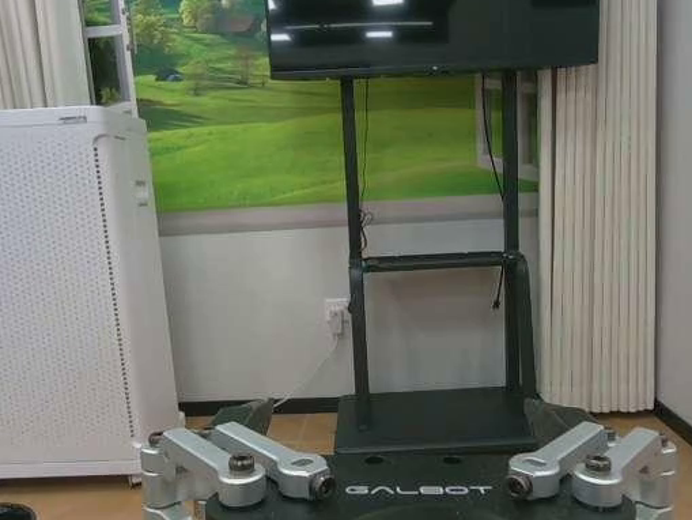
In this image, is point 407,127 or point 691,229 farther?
point 407,127

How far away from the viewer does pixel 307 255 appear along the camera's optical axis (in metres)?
1.930

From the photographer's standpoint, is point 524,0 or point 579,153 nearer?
point 524,0

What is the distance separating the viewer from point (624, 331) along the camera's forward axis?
171.6 centimetres

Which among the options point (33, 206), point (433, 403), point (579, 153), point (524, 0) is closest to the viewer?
point (33, 206)

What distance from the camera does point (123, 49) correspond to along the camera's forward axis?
1.889 metres

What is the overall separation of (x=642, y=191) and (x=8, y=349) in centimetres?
193.5

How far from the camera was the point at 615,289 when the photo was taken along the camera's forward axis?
1704 millimetres

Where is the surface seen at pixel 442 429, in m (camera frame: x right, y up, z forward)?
(0.298, -0.524, 1.607)

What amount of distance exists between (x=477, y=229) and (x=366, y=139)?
19.68 inches

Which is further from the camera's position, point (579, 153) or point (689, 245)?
point (579, 153)

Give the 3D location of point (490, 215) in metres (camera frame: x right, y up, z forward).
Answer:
(0.507, 0.154, 1.860)

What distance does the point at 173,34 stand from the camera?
1.869m

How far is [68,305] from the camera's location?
1.459 m

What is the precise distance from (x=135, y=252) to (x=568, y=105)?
1.378 meters

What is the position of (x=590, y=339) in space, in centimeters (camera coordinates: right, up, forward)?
(82.4, -26.8, 173.8)

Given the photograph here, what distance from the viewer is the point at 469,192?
1856 mm

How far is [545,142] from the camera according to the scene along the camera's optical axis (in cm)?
168.7

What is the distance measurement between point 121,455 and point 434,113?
144.4 cm

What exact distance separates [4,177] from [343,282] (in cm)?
104.3

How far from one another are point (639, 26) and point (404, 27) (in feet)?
2.411

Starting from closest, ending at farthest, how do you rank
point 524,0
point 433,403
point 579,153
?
point 524,0
point 579,153
point 433,403

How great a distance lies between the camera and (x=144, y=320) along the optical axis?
155.9 centimetres
